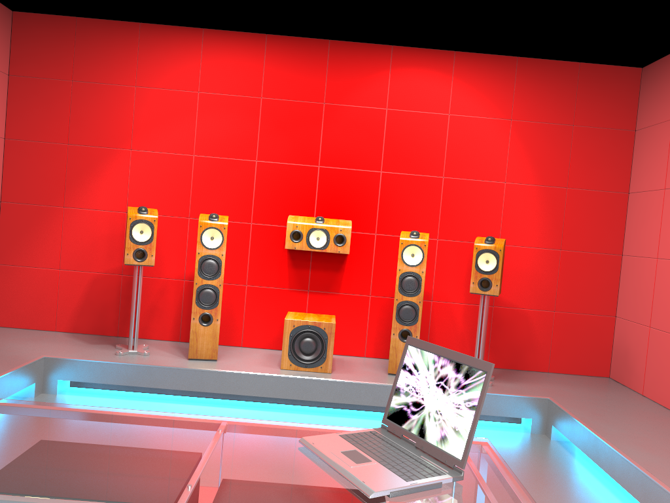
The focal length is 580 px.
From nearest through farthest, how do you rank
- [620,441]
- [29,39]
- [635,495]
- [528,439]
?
[635,495] → [620,441] → [528,439] → [29,39]

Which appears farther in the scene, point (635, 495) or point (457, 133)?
point (457, 133)

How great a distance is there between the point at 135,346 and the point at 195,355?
451 millimetres

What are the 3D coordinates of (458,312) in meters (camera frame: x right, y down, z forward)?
(1.00, 0.49, 4.68)

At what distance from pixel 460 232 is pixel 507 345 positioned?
1.00 meters

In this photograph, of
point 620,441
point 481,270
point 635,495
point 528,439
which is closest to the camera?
point 635,495

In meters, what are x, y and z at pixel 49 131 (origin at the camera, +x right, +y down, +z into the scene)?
(-2.26, -0.95, 4.60)

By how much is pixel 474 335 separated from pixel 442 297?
398 millimetres

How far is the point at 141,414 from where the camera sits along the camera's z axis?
1.67 meters

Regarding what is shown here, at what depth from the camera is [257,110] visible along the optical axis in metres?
4.61

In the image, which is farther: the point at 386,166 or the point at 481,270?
the point at 386,166

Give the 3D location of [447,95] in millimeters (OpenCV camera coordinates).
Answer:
(893, -1242, 4616)

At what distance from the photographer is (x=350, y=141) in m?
4.62

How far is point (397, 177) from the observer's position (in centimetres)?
464

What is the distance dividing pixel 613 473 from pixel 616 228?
228cm

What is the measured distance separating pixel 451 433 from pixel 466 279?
10.9ft

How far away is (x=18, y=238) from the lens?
463cm

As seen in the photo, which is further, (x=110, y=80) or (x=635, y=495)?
(x=110, y=80)

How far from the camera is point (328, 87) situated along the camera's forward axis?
460 cm

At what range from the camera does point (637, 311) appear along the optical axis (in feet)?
14.4

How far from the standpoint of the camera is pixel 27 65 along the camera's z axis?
457 cm

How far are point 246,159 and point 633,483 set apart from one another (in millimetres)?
3367

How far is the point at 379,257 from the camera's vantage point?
4662mm
